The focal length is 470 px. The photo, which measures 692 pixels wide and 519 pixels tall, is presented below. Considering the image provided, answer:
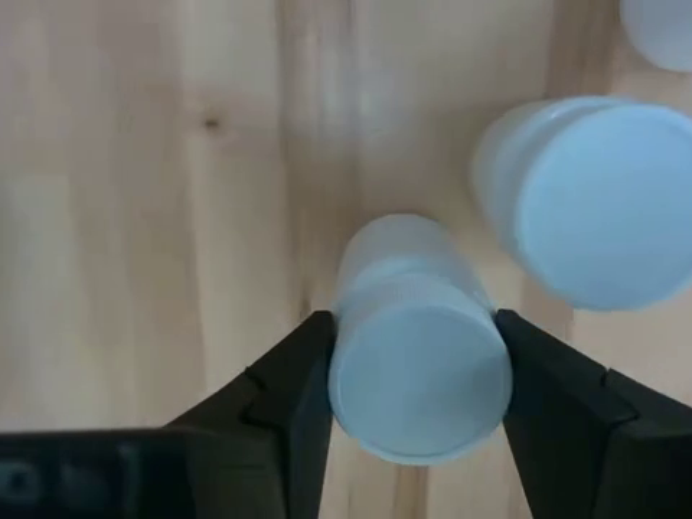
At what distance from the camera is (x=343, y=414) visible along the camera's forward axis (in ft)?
0.280

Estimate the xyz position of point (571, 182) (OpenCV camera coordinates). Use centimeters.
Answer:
(3.6, -1.2, 7.3)

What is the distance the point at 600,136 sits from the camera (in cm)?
7.0

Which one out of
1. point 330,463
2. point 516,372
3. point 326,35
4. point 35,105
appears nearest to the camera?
point 516,372

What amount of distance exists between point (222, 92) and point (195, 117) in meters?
0.013

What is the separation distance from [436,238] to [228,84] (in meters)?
0.083

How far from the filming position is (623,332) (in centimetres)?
15.1

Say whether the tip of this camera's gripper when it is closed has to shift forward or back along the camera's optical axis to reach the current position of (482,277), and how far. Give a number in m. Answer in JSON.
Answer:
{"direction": "forward", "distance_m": 0.046}

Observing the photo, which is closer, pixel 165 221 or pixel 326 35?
pixel 326 35

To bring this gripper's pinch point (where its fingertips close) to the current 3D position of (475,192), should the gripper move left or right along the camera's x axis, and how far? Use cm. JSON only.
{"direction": "right", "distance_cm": 2.1}

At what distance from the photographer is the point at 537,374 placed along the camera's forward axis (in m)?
0.077

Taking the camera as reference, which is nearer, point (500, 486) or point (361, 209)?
point (361, 209)

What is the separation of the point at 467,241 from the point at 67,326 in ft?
0.512

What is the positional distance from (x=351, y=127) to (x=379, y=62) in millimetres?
21

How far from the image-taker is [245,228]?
0.538ft

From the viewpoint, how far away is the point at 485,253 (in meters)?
0.152

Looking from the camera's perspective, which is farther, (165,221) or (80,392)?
(80,392)

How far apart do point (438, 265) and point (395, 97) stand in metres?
0.065

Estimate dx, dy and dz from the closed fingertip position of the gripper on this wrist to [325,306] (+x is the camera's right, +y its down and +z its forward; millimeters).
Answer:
(-25, -1, 59)

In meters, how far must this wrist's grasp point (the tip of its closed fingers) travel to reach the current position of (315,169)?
0.071

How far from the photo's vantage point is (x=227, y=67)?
0.149 m

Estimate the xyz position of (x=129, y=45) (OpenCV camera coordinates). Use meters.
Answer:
(-0.069, -0.068, 0.153)

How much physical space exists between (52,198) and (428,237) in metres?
0.136

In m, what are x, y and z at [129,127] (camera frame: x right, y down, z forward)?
(-0.072, -0.044, 0.161)

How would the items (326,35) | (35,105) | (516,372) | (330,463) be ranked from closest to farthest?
(516,372) < (326,35) < (35,105) < (330,463)

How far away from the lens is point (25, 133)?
16.8 cm

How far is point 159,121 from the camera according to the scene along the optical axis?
15.8 cm
